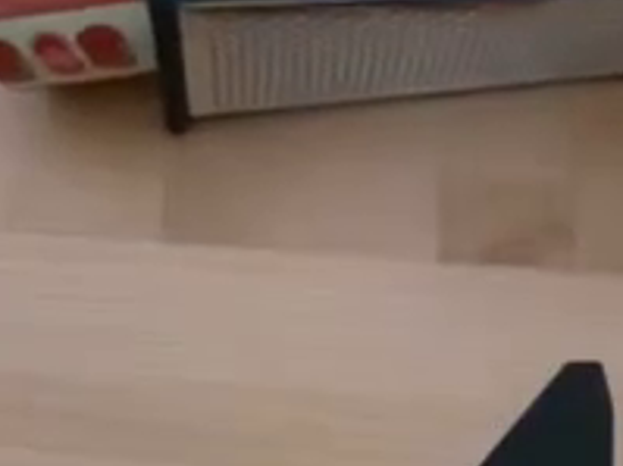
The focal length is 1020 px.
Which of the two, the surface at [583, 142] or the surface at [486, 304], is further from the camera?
the surface at [583, 142]
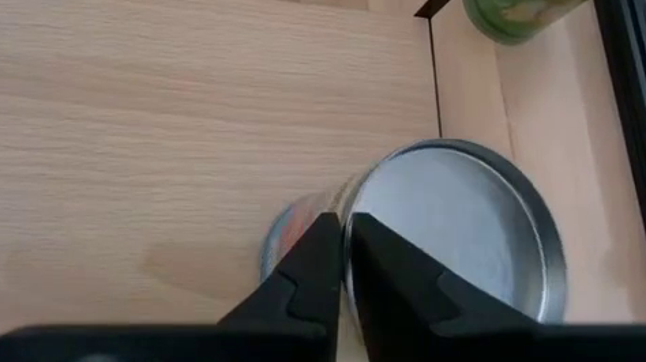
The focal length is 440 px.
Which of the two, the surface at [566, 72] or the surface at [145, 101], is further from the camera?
the surface at [566, 72]
